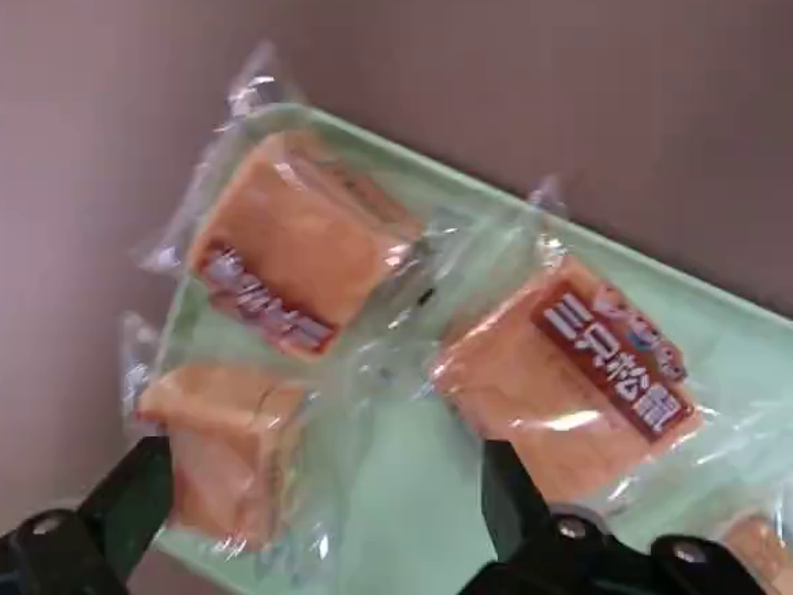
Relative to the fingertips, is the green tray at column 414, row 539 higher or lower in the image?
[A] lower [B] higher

[A] lower

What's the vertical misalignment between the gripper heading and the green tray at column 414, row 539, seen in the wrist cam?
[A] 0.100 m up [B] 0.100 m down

[B] 0.100 m down

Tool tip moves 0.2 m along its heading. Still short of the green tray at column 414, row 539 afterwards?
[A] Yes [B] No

[B] No

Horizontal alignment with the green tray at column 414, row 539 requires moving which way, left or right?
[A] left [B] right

[B] right

